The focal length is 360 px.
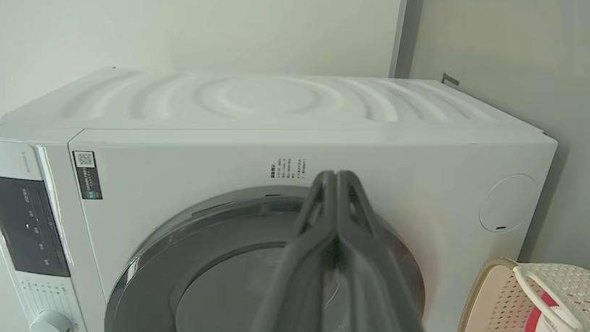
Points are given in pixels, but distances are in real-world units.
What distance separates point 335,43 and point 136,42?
0.513 m

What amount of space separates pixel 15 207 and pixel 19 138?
88 mm

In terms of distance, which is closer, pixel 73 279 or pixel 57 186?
pixel 57 186

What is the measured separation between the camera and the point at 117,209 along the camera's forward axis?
0.407 metres

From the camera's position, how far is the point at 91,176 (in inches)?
15.23

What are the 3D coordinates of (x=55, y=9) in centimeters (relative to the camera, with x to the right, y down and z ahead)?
(-56.8, -37.1, 84.7)

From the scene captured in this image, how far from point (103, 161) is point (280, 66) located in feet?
2.195

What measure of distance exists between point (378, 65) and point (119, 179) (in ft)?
2.631

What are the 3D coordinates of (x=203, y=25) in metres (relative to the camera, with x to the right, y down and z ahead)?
(-0.232, -0.357, 0.902)

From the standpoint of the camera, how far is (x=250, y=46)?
0.940 meters

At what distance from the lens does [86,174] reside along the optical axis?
0.386 metres

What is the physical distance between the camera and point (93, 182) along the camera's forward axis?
0.391 meters

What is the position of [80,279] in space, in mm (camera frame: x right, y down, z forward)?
(-261, 138, 455)

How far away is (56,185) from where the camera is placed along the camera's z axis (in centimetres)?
39.3

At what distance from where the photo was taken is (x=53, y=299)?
476 mm

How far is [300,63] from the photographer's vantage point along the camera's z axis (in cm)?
97.4

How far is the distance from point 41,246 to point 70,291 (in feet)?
0.234

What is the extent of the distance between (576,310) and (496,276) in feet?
0.605

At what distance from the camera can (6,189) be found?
0.402m

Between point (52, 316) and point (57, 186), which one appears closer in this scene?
point (57, 186)
